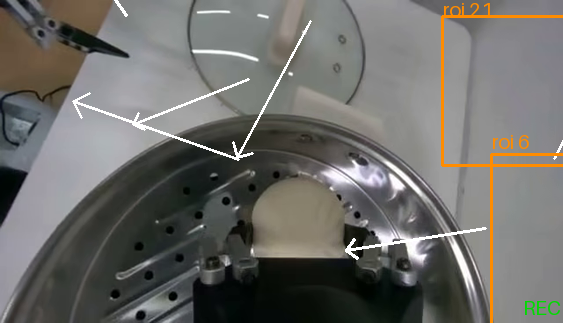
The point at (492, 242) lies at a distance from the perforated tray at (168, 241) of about forty-three centimetres.
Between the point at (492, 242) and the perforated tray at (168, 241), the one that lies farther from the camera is the point at (492, 242).
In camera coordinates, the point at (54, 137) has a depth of thirty-five centimetres.
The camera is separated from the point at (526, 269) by thirty-six centimetres.
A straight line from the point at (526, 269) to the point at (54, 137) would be sixty-one centimetres long.
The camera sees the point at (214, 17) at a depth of forty-three centimetres.
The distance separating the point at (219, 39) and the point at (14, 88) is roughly one hundred seven centimetres.
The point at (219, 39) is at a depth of forty-two centimetres.
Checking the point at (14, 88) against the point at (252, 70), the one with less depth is the point at (252, 70).
